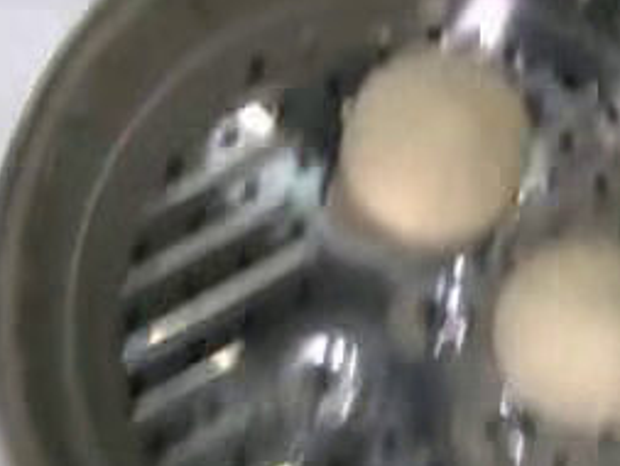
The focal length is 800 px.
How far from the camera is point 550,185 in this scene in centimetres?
33.8

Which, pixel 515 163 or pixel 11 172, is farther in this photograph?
pixel 515 163

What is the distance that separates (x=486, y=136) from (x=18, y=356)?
176 mm

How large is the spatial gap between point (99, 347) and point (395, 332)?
0.117 metres

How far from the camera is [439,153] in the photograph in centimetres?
29.5

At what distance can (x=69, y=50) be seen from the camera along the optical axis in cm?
27.3

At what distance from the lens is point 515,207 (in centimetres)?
33.6

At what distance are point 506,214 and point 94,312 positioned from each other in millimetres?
171

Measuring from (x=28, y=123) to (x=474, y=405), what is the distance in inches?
7.64

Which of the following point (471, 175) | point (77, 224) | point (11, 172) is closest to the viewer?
point (11, 172)

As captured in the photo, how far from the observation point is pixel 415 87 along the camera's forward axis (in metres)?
0.303

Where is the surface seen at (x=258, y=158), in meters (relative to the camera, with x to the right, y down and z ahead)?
(-0.020, -0.030, 0.343)

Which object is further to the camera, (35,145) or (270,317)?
(270,317)

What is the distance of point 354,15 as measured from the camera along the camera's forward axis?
1.151 ft

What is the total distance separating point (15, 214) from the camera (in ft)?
0.879

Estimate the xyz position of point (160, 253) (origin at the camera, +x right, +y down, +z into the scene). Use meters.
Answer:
(-0.059, 0.009, 0.334)

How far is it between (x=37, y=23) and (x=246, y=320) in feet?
0.904

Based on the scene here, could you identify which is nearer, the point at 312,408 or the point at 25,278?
the point at 25,278

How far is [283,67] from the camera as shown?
0.350 metres

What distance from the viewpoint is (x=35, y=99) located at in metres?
0.270

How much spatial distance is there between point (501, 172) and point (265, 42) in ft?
0.383

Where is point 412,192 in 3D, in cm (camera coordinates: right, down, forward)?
(3.9, -1.5, 30.1)

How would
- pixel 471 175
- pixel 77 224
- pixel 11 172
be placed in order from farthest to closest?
pixel 77 224
pixel 471 175
pixel 11 172
